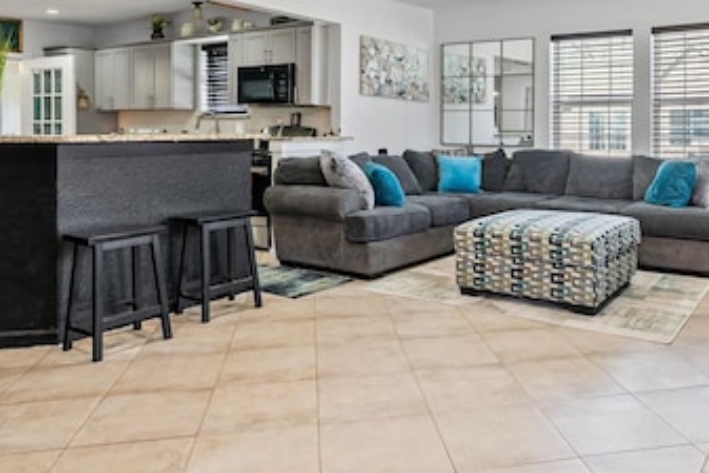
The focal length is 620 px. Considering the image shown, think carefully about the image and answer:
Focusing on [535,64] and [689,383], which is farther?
[535,64]

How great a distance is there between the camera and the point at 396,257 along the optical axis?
4815mm

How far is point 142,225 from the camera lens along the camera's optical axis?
3.72 m

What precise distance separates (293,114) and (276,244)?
7.95ft

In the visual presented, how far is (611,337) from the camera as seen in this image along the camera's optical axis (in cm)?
321

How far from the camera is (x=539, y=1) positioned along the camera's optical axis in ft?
20.9

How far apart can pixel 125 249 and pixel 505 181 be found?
3825 millimetres

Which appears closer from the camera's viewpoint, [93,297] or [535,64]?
[93,297]

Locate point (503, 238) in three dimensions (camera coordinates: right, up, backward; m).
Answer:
(0.96, -0.01, -3.89)

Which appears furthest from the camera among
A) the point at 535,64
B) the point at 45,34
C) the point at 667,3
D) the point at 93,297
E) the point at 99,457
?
the point at 45,34

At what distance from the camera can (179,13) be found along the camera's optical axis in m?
7.99

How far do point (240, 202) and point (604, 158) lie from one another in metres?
3.43

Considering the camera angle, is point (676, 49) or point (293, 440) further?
point (676, 49)

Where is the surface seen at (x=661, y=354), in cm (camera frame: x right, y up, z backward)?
(149, -57, -293)

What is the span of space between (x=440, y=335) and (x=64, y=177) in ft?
6.83

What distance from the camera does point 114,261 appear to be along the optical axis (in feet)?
11.9

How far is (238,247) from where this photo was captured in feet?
13.8

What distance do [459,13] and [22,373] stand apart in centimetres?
573

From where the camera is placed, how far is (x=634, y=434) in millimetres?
2207

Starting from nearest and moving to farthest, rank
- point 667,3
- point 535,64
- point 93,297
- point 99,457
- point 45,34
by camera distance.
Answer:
1. point 99,457
2. point 93,297
3. point 667,3
4. point 535,64
5. point 45,34

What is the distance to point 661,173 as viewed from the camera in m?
4.86

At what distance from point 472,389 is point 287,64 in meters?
4.88

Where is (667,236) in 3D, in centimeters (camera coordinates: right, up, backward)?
(237, 0, -447)
